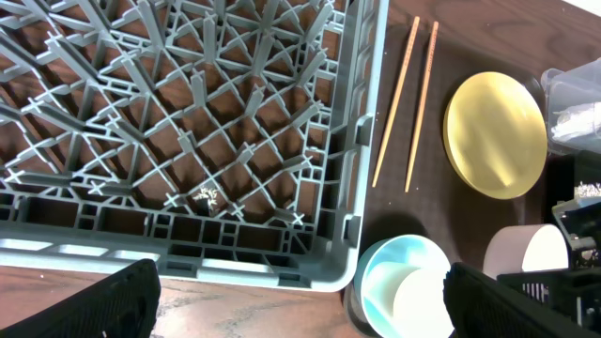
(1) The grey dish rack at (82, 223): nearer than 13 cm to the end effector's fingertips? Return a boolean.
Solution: false
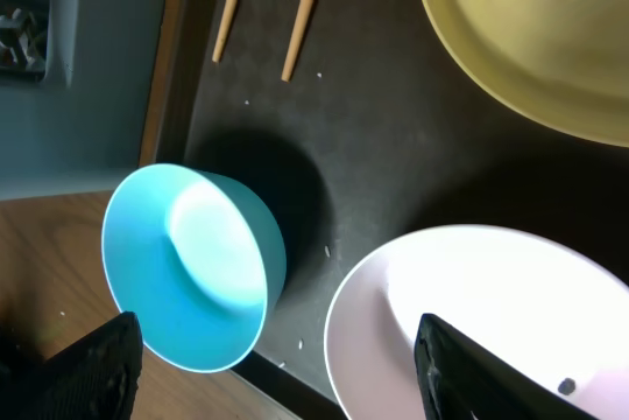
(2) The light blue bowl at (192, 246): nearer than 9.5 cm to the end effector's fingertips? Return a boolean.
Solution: false
